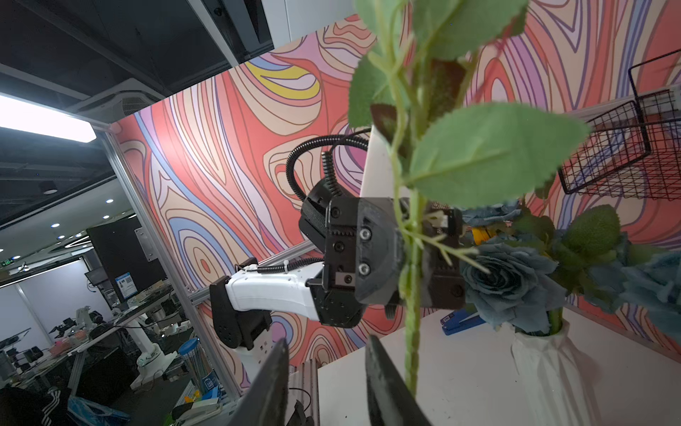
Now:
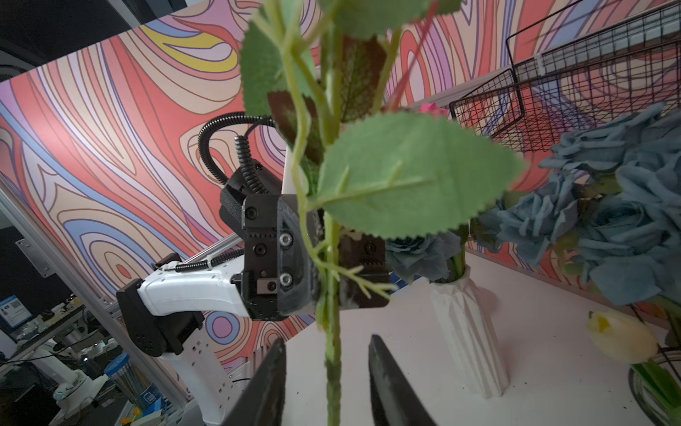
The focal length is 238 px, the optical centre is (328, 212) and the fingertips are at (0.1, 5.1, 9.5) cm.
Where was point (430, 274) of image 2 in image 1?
[523, 323]
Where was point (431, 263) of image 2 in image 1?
[525, 312]
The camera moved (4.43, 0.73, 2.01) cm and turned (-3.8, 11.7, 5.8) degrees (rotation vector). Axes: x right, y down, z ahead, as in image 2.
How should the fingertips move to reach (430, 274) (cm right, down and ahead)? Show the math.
Match in image 1: (523, 323)
Lens distortion: small
Corrected for the turn = (523, 323) rotated by (3.8, -11.7, -5.8) degrees = (457, 277)
Parallax in x = 457 − 430 = 27 px
Pixels from centre = 457 − 328 = 129 px
Depth = (focal length × move right − pixels from centre × move ahead) / parallax = (238 × 4.43 − 129 × 2.01) / 27 = (1054.34 − 259.29) / 27 = 795.05 / 27 = 29.4 cm
Right of the camera ≈ 12.5 cm
Down from the camera ≈ 7.1 cm
Offset = (right, down, depth) − fingertips = (12.5, 7.1, 29.4) − (0.1, 5.1, 9.5) = (12.4, 2.0, 19.9) cm
If I closed now, would that point be between the fingertips? no
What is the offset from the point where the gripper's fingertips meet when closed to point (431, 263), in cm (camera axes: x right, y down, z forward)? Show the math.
Match in image 1: (525, 312)
Lens distortion: small
Corrected for the turn = (525, 312) rotated by (3.8, -11.7, -5.8) degrees = (458, 267)
Parallax in x = 458 − 431 = 27 px
Pixels from centre = 458 − 328 = 130 px
Depth = (focal length × move right − pixels from centre × move ahead) / parallax = (238 × 4.43 − 130 × 2.01) / 27 = (1054.34 − 261.3) / 27 = 793.04 / 27 = 29.4 cm
Right of the camera ≈ 12.7 cm
Down from the camera ≈ 5.8 cm
Offset = (right, down, depth) − fingertips = (12.7, 5.8, 29.4) − (0.1, 5.1, 9.5) = (12.6, 0.7, 19.9) cm
If I closed now, would that point be between the fingertips? no
